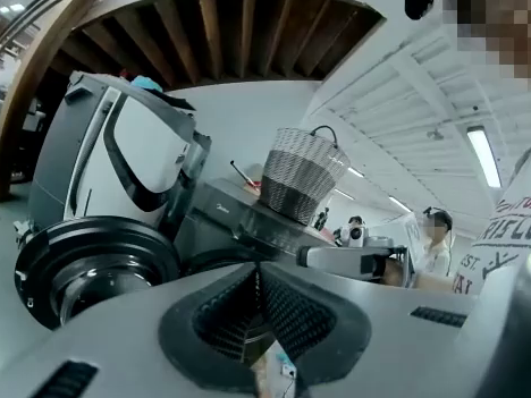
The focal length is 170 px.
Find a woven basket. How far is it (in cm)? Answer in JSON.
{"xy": [304, 166], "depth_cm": 76.6}
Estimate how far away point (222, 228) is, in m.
0.568
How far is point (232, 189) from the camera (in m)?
0.729
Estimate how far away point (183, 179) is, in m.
1.368
